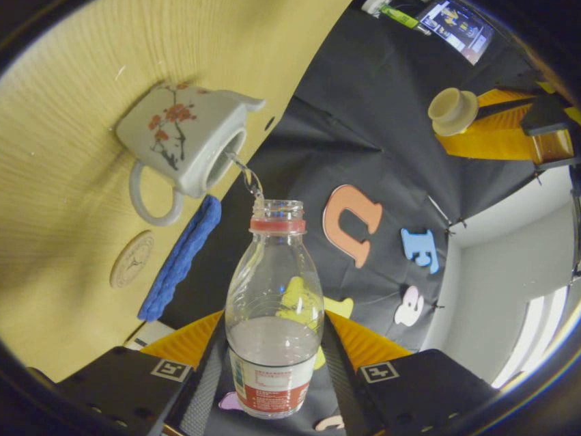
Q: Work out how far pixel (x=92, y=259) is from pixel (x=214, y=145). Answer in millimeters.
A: 171
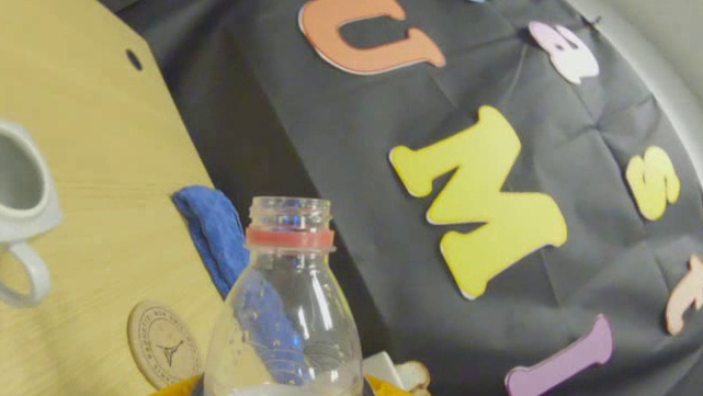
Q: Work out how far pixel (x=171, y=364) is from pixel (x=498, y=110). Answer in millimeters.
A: 894
